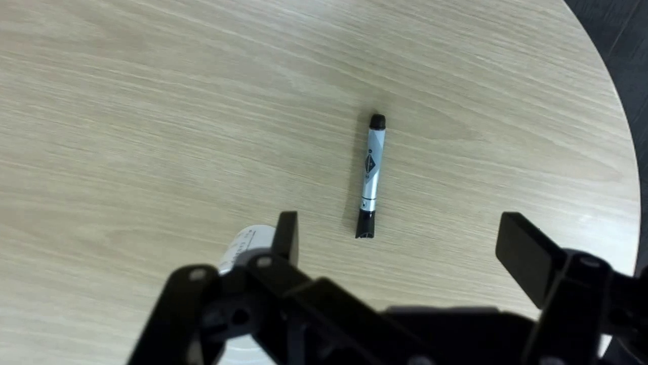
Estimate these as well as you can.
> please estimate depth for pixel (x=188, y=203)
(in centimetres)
39.4
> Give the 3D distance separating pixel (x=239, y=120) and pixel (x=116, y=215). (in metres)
0.175
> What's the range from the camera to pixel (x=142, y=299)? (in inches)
17.4
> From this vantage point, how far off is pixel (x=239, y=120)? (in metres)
0.361
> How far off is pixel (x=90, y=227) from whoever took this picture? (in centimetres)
40.5
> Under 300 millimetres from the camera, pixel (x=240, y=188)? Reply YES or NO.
NO.
